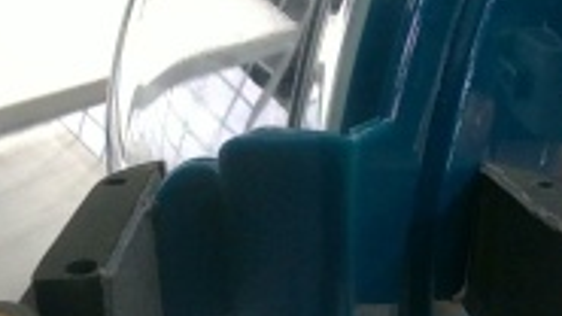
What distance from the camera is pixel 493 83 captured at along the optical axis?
0.121 metres

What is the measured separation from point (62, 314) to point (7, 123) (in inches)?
13.14

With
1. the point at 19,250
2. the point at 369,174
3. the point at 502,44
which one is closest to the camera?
the point at 369,174

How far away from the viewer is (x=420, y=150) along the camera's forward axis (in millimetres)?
99

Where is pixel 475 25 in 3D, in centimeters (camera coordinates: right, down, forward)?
(2.9, -1.9, 10.1)

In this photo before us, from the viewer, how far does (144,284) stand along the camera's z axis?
0.093 m

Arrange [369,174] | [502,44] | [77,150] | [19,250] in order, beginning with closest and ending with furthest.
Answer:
[369,174]
[502,44]
[19,250]
[77,150]

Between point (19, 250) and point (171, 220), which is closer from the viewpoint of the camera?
point (171, 220)

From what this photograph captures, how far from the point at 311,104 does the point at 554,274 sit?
1.66 inches

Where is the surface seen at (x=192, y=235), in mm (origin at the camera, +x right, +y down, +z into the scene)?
(-14, 12, 103)

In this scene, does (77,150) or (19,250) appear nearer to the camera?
(19,250)

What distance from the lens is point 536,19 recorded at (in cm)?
13.3

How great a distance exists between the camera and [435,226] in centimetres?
10.2

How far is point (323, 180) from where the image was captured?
9.0 centimetres

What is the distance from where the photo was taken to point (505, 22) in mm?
119

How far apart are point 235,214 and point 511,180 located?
4.5cm

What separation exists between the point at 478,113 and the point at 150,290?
62 millimetres

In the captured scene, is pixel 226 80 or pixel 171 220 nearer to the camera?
pixel 171 220

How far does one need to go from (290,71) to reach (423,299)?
4.2cm

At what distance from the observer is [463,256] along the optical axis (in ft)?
0.377

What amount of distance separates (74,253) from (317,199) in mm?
33

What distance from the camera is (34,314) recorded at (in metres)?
0.076

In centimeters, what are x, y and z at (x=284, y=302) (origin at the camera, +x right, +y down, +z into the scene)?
(0.0, 2.1, 9.5)
